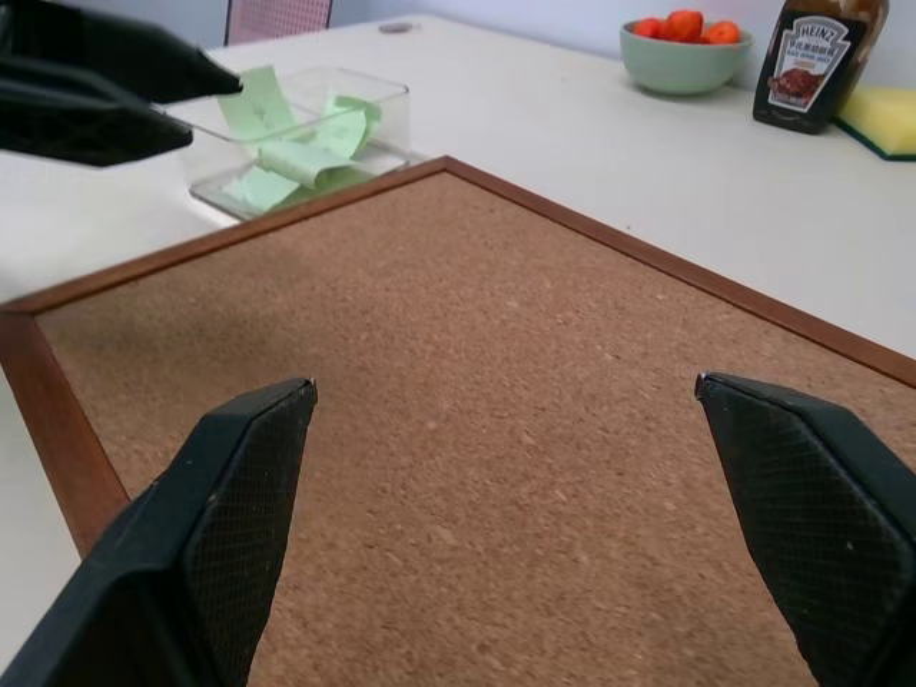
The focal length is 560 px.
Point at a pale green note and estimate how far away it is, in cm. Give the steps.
Position in the image: (259, 186)
Edge pixels: (253, 206), (268, 170)
Size in the image = sqrt((268 - 253)**2 + (206 - 170)**2) = 39 px
Actual size ~ 2.7 cm
Distance = focal length * actual size / size in the image = 560 * 2.7 / 39 = 38.8 cm
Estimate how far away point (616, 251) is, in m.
0.316
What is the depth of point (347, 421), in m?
0.214
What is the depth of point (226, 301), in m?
0.274
